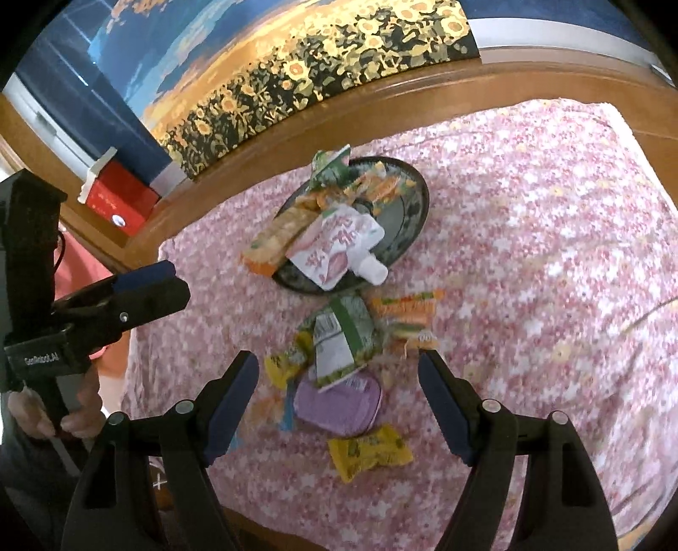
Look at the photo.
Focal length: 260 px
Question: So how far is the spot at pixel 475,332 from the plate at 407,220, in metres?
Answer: 0.114 metres

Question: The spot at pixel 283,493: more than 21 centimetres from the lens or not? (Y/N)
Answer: N

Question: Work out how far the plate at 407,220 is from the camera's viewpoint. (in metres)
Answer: 0.218 metres

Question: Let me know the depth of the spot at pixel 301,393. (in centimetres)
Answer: 17.0 centimetres

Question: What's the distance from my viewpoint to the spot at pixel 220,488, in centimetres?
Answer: 14.8 centimetres

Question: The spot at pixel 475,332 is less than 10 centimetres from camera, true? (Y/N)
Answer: N

